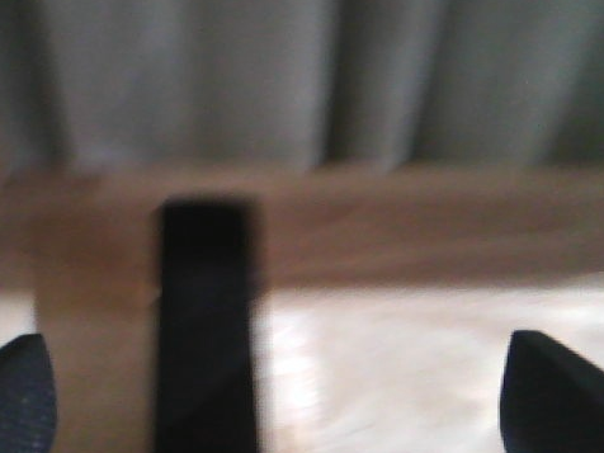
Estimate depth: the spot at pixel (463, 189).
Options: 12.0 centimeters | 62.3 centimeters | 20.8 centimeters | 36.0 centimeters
36.0 centimeters
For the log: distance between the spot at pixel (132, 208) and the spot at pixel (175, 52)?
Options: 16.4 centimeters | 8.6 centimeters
8.6 centimeters
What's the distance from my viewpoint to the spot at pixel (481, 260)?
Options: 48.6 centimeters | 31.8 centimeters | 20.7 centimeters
31.8 centimeters
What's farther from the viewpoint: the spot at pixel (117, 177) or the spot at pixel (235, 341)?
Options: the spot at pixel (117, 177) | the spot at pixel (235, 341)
the spot at pixel (117, 177)
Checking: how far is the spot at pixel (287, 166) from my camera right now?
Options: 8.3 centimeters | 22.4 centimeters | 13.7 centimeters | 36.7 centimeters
36.7 centimeters
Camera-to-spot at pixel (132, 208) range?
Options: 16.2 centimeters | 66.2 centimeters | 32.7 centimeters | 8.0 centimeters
32.7 centimeters
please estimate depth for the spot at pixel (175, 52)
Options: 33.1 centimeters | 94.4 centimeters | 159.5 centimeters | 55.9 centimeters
33.1 centimeters
